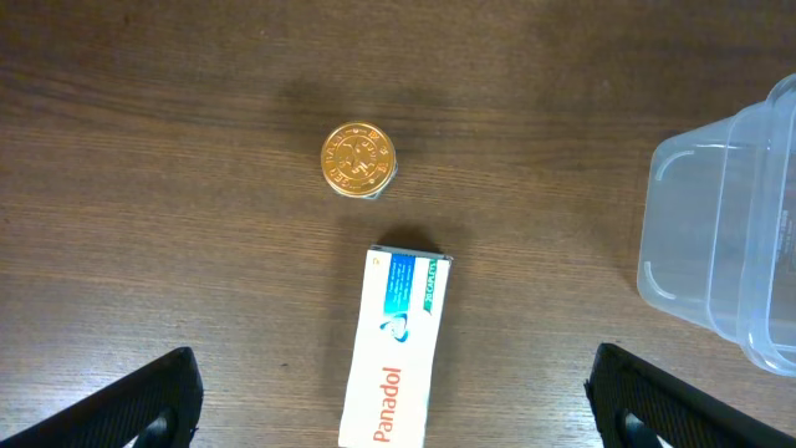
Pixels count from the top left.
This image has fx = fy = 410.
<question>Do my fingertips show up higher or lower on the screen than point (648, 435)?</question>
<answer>Higher</answer>
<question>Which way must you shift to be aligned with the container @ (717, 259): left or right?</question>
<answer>Right</answer>
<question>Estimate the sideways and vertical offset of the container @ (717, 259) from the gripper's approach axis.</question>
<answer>Right by 162 millimetres / down by 33 millimetres</answer>
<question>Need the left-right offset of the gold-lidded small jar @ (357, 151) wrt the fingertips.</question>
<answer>Left by 22 millimetres</answer>
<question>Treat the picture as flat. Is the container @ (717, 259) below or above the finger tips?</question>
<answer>Above</answer>
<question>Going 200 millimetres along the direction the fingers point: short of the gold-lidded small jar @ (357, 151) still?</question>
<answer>No</answer>
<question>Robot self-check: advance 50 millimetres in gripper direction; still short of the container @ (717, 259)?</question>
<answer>Yes</answer>
